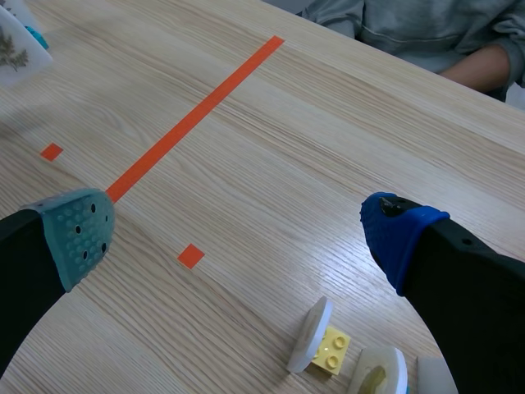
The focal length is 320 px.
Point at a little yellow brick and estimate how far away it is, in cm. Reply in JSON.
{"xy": [330, 353], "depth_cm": 26.1}
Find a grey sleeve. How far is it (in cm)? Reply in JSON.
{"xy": [340, 16], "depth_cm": 62.7}
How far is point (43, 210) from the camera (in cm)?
8.5
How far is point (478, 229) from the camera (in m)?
0.34
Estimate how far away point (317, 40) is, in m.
0.47
